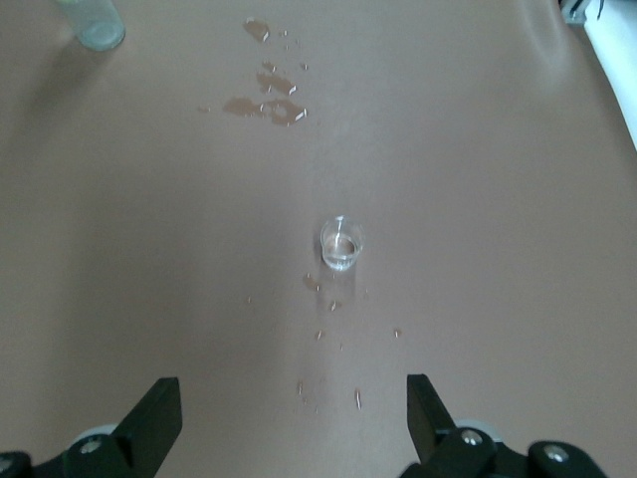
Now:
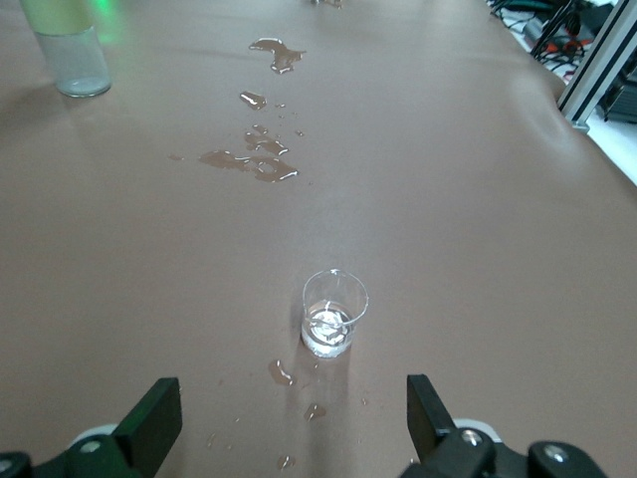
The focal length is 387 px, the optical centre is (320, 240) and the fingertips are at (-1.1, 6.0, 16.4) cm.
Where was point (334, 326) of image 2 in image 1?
[344, 250]
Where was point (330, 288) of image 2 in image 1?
[339, 228]
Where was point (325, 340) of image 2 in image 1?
[339, 260]
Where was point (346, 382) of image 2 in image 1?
[354, 286]
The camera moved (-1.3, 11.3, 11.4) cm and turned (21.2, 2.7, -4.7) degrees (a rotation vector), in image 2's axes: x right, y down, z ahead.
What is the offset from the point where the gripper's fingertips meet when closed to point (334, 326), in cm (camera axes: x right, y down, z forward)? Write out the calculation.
Same point in image 1: (344, 250)
Lens distortion: small
With the camera's turn undone = (344, 250) rotated by (-21.2, -2.7, 4.7) degrees = (320, 403)
Disparity in y = 403 - 326 = 77 px
Pixels from centre = 403 - 240 = 163 px
Depth = (focal length * move down - pixels from centre * move ahead) / disparity = (387 * 11.3 - 163 * 11.4) / 77 = (4373.1 - 1858.2) / 77 = 2514.9 / 77 = 32.7 cm
Right of the camera = (x - centre x) * depth / focal length = (334 - 320) * 32.7 / 387 = 1.2 cm
Down from the camera = (y - centre y) * depth / focal length = (326 - 240) * 32.7 / 387 = 7.3 cm
Offset = (right, down, depth) - fingertips = (1.2, 7.3, 32.7) - (-1.1, 6.0, 16.4) = (2.3, 1.3, 16.3) cm
Would closing now pinch that exact spot? no
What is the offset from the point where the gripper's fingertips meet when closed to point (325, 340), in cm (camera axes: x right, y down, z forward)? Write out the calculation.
Same point in image 1: (339, 260)
Lens distortion: small
With the camera's turn undone = (339, 260) rotated by (-21.2, -2.7, 4.7) degrees = (313, 414)
Disparity in y = 414 - 340 = 74 px
Pixels from centre = 414 - 240 = 174 px
Depth = (focal length * move down - pixels from centre * move ahead) / disparity = (387 * 11.3 - 174 * 11.4) / 74 = (4373.1 - 1983.6) / 74 = 2389.5 / 74 = 32.3 cm
Right of the camera = (x - centre x) * depth / focal length = (325 - 320) * 32.3 / 387 = 0.4 cm
Down from the camera = (y - centre y) * depth / focal length = (340 - 240) * 32.3 / 387 = 8.3 cm
Offset = (right, down, depth) - fingertips = (0.4, 8.3, 32.3) - (-1.1, 6.0, 16.4) = (1.5, 2.3, 15.9) cm
Would closing now pinch that exact spot? no
